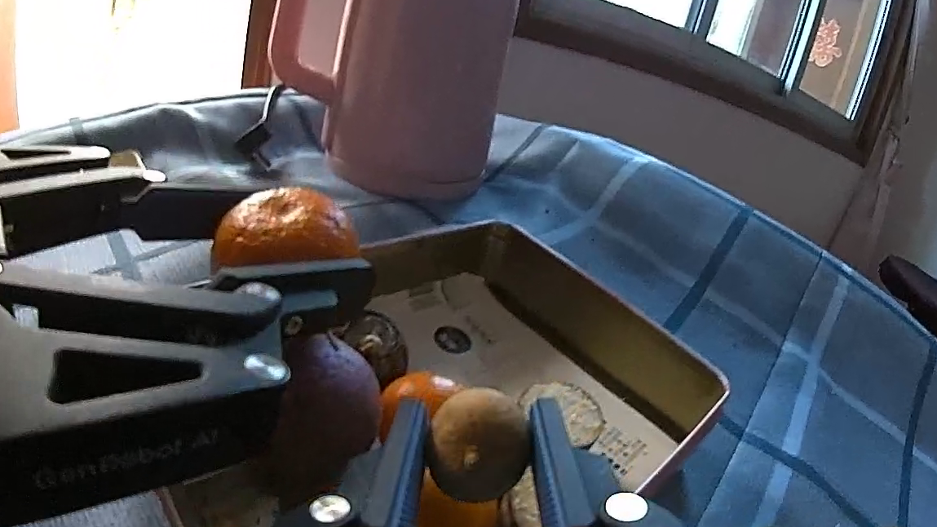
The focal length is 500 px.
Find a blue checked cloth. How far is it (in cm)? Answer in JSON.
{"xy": [852, 429], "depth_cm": 24.4}
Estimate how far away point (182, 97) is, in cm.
37.4
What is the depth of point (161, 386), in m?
0.064
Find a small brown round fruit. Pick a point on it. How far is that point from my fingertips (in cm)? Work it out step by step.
Where the fingertips would meet: pixel (476, 424), depth ~ 12.9 cm
Small brown round fruit: pixel (480, 448), depth ~ 10.6 cm
Forward = object depth - fingertip depth = 10.6 - 12.9 = -2.3 cm
Right of the fingertips ~ 0.1 cm
Down from the fingertips ~ -0.1 cm
Straight-line distance = sqrt(forward**2 + right**2 + down**2) = sqrt((-2.3)**2 + 0.1**2 + (-0.1)**2) = 2.3 cm
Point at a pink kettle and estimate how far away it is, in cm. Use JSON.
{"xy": [430, 10], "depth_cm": 31.0}
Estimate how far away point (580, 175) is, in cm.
41.2
